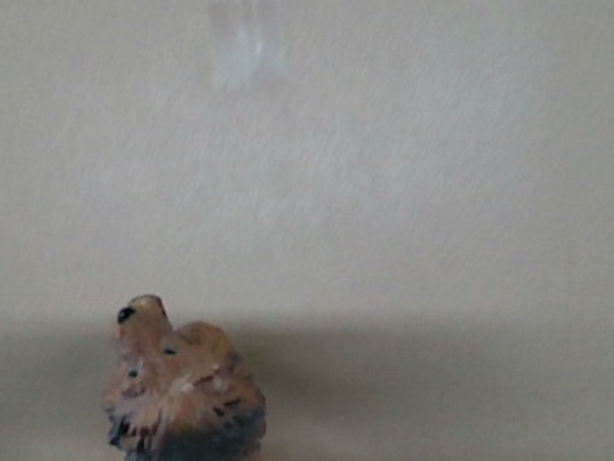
More than 0.4 meters between the camera and pixel (37, 168)? (Y/N)
N
Distance of pixel (539, 248) from the lens?
0.223 meters
At what distance from the camera does pixel (556, 257) appear?
0.223 meters
Seen from the camera, which is farther off, the lion statue at (178, 431) or pixel (41, 247)?
pixel (41, 247)
From the camera's point of view, how much farther is pixel (305, 41) than pixel (160, 329)?
0.079 meters
